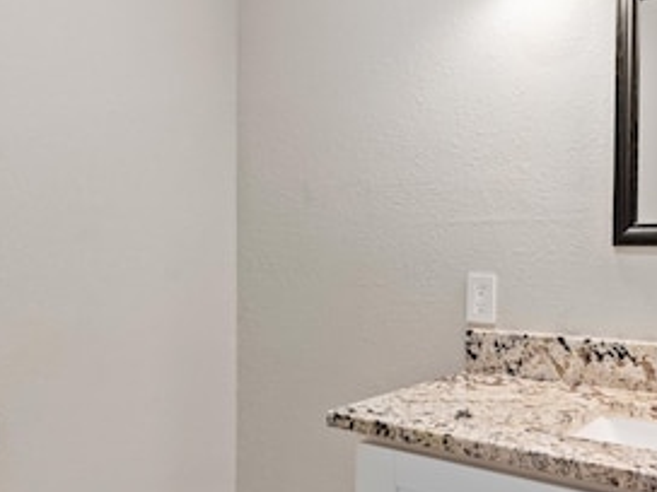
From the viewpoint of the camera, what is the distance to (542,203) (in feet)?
5.01

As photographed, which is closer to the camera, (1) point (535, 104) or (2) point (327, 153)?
(1) point (535, 104)

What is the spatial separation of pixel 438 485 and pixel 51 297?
112 cm

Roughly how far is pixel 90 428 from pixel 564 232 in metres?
1.31

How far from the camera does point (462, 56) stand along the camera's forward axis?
1.67m

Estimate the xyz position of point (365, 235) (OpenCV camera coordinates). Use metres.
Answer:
(0.11, -0.03, 1.85)

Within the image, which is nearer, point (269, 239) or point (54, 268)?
point (54, 268)

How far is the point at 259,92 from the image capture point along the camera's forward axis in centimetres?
213

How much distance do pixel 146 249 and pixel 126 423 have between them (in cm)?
49

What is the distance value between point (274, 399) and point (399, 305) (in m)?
0.56

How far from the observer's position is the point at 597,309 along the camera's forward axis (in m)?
1.44

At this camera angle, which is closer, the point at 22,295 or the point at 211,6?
the point at 22,295

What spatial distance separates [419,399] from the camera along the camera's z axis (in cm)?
131

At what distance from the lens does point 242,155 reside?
2.16m

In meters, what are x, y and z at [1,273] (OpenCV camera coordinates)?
(-0.76, 0.07, 1.63)

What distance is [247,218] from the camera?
215 centimetres

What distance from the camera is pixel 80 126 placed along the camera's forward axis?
178 cm

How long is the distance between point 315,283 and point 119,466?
0.74 m

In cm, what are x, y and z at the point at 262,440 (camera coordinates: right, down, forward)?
(-20, 61, 209)

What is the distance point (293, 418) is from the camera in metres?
2.01

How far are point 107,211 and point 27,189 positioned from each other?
211mm
